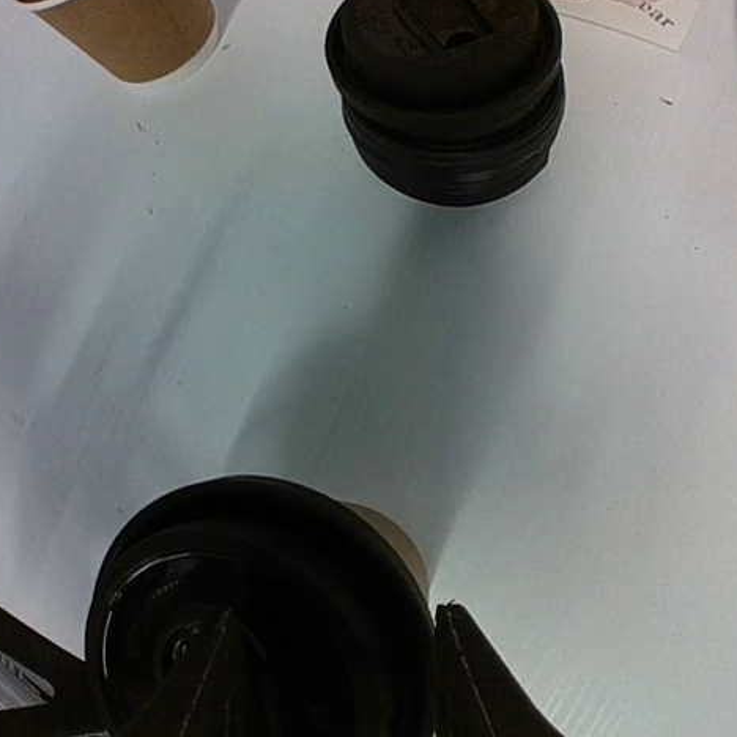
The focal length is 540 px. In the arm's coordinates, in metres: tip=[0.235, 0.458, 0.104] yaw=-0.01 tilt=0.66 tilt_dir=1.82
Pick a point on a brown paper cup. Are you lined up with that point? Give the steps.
Brown paper cup: at (145, 29)
Going straight down, the gripper lands at: (339, 636)
Offset right in the image ~ -0.100 m
Offset up in the image ~ 0.222 m
Image right, in the arm's axes = (cos(yaw), sin(yaw)) = (cos(-0.01), sin(-0.01)) = (1.000, -0.010)
Image up, in the arm's axes = (-sin(yaw), cos(yaw)) = (0.010, 1.000)
Move = offset right * image right + offset up * image up = -0.100 * (1.000, -0.010) + 0.222 * (0.010, 1.000) = (-0.098, 0.223) m
Goal = tip + move = (0.235, 0.458) + (-0.098, 0.223) = (0.137, 0.681) m
Distance to move = sqrt((-0.098)**2 + 0.223**2) = 0.244 m
Lined up (within 0.02 m)? 0.244 >= 0.02, so no
